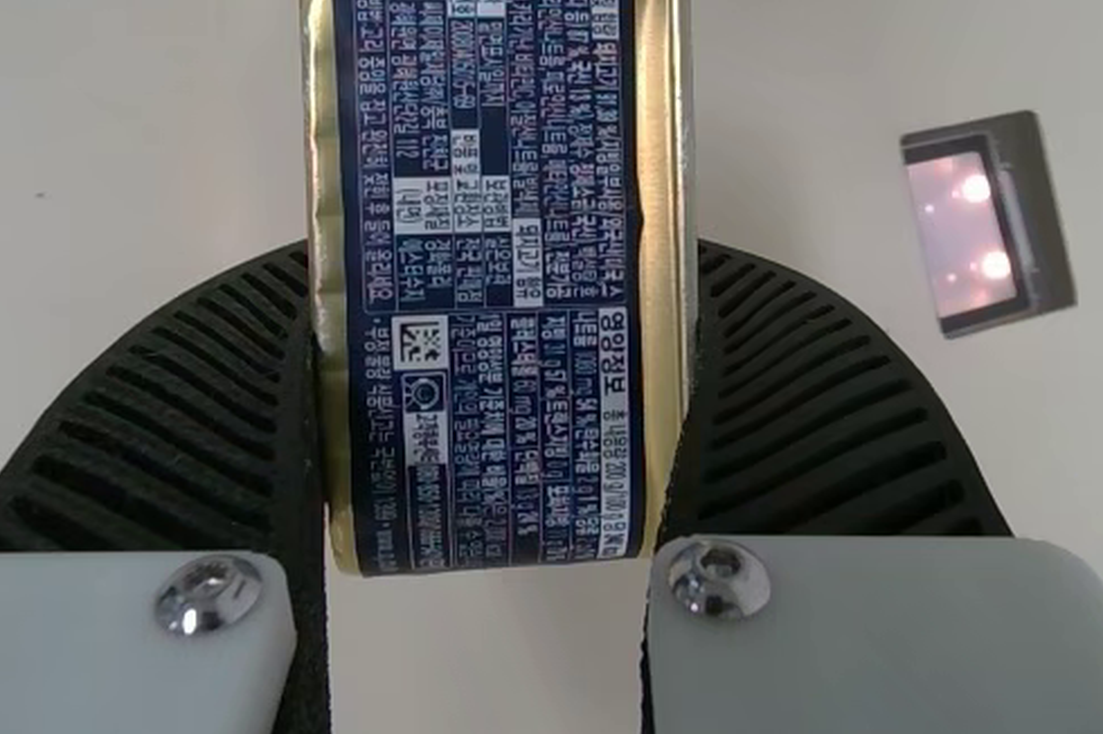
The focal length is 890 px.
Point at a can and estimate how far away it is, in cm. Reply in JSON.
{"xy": [500, 142], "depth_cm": 10.3}
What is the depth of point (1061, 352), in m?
0.27
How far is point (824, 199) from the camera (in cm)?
24.9
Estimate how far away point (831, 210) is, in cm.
24.9
